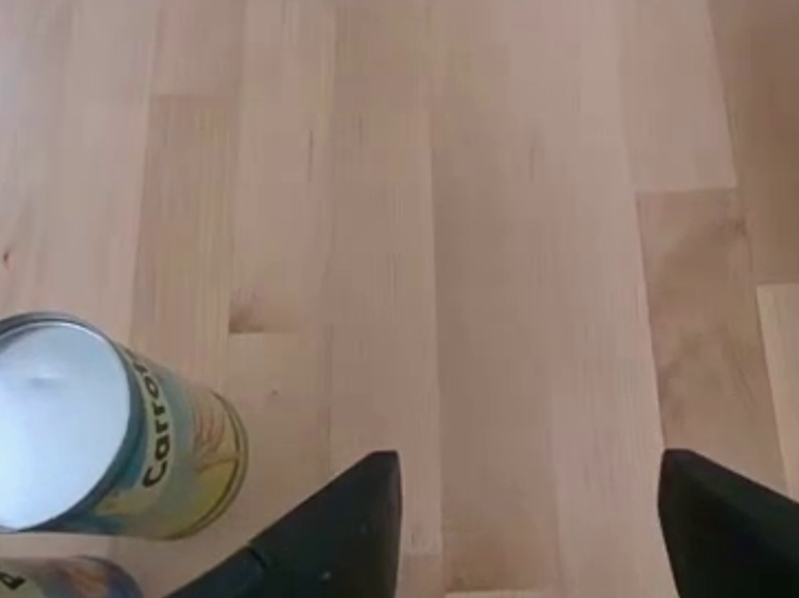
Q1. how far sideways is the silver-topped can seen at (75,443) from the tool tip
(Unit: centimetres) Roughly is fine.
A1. Left: 13 centimetres.

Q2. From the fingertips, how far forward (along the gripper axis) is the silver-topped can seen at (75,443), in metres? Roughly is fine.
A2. 0.10 metres.

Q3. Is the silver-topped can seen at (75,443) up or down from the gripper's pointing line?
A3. Down.

